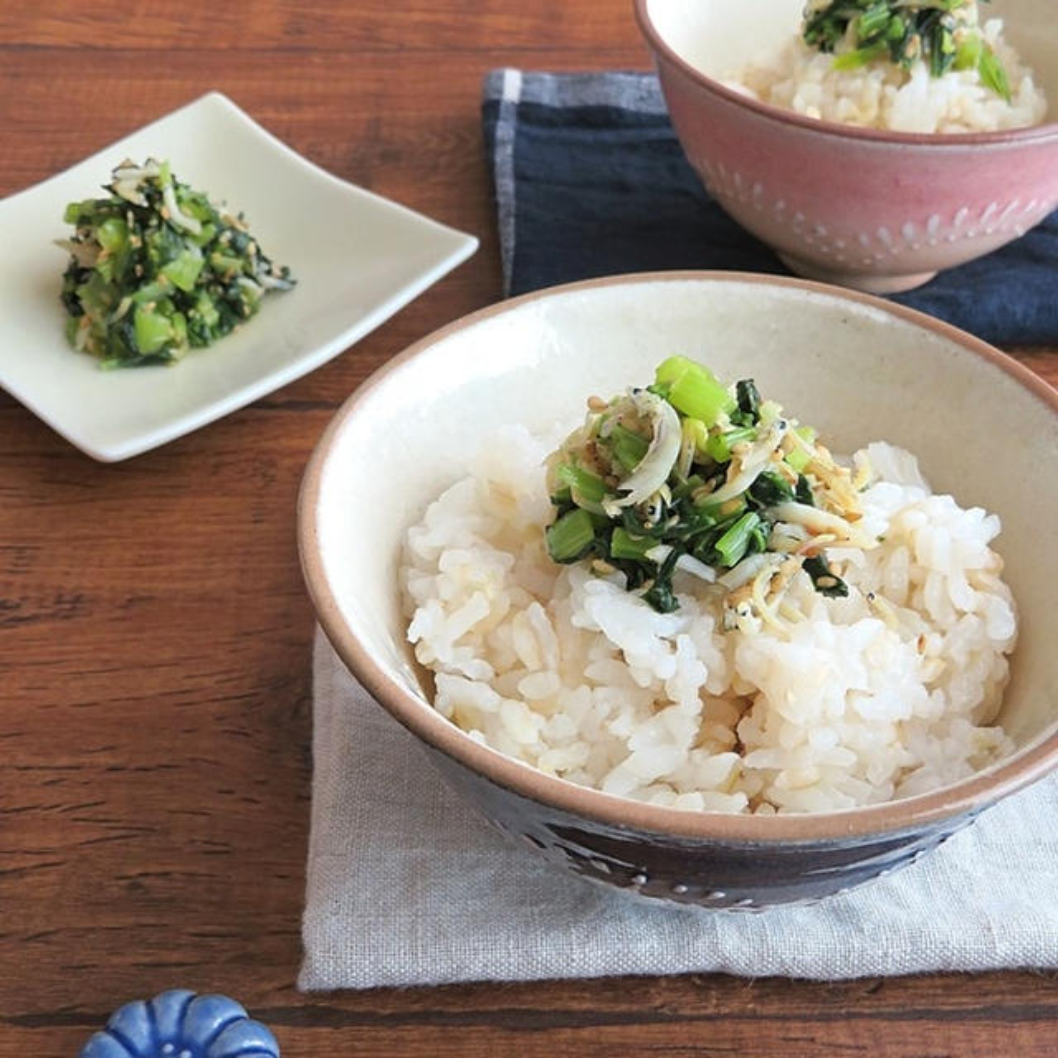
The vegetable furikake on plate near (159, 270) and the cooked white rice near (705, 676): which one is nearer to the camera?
cooked white rice

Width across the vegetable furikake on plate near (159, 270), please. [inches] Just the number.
1.8

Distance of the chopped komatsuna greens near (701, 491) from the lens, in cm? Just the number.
30.1

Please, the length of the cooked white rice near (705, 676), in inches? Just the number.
3.4

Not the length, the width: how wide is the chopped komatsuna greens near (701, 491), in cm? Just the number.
4.9

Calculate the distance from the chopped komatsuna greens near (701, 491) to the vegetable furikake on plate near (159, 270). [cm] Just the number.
17.1

